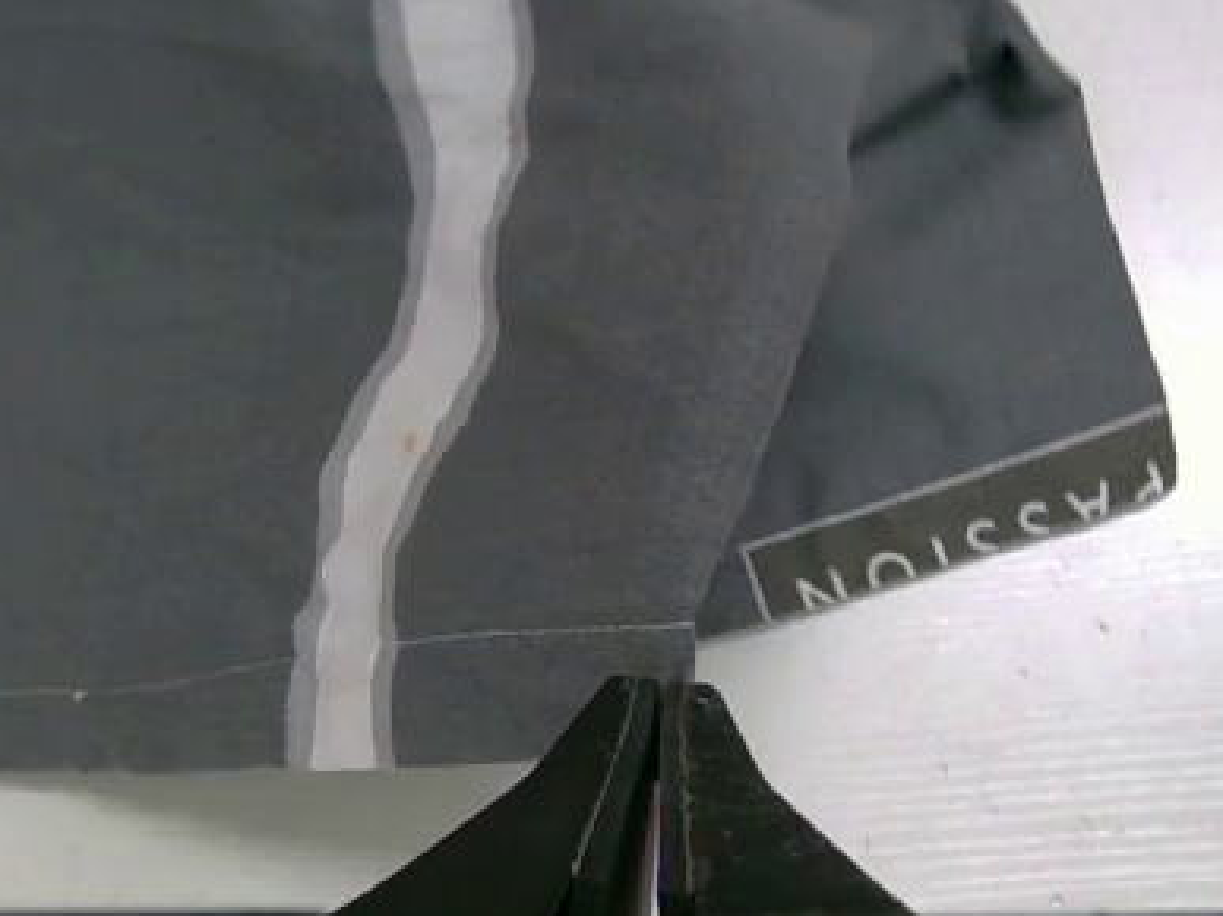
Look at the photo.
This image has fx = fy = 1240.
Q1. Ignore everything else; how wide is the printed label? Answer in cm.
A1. ~1.8 cm.

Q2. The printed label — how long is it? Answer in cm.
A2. ~9.9 cm.

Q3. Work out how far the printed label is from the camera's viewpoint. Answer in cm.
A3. ~27.7 cm.

